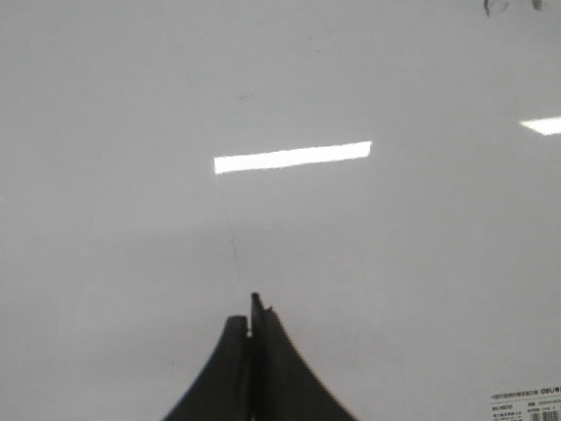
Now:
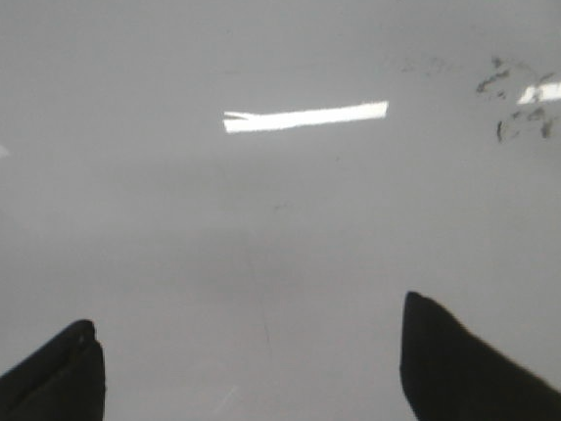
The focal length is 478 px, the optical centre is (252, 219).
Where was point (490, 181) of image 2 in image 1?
[477, 59]
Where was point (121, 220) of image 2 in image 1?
[66, 113]
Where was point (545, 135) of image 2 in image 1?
[537, 7]
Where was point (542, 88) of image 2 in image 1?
out of view
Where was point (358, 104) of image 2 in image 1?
out of view
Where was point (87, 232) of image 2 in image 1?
[27, 127]
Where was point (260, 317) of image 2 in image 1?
[224, 223]
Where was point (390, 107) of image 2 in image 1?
out of view
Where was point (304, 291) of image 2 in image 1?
[274, 190]
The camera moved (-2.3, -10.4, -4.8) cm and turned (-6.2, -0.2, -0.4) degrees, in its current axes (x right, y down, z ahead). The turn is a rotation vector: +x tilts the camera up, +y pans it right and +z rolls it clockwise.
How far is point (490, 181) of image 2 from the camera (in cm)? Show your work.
In image 1: (477, 59)
Lens distortion: small
Corrected for the turn = (477, 59) rotated by (6.2, 0.2, 0.4) degrees = (490, 0)
Parallax in y = 0 - 181 = -181 px
Pixels from centre = 0 - 219 = -219 px
Depth = (focal length * move down - pixels from centre * move ahead) / parallax = (478 * (-10.4) - (-219) * (-4.8)) / (-181) = (-4971.2 - 1051.2) / (-181) = -6022.4 / (-181) = 33.3 cm
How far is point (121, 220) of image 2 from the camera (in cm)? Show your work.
In image 1: (66, 113)
Lens distortion: small
Corrected for the turn = (66, 113) rotated by (6.2, 0.2, 0.4) degrees = (63, 56)
Parallax in y = 56 - 220 = -164 px
Pixels from centre = 56 - 219 = -163 px
Depth = (focal length * move down - pixels from centre * move ahead) / parallax = (478 * (-10.4) - (-163) * (-4.8)) / (-164) = (-4971.2 - 782.4) / (-164) = -5753.6 / (-164) = 35.1 cm
